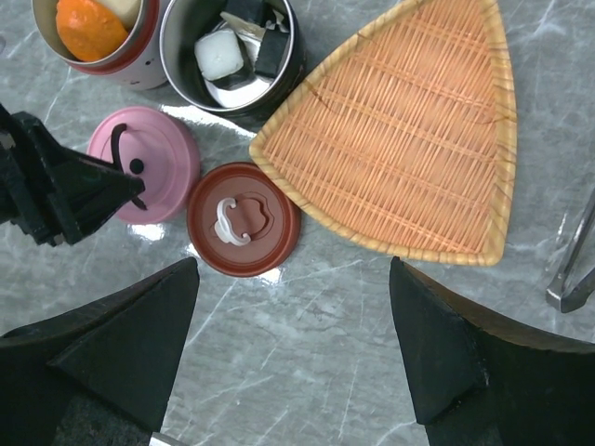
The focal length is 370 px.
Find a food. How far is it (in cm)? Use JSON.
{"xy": [88, 28], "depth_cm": 28.7}
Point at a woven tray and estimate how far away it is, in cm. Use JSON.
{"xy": [399, 140], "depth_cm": 33.4}
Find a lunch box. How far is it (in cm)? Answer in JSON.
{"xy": [186, 43], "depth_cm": 33.7}
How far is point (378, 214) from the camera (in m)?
0.336
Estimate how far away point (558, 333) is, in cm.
32.7
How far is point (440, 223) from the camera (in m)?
0.320
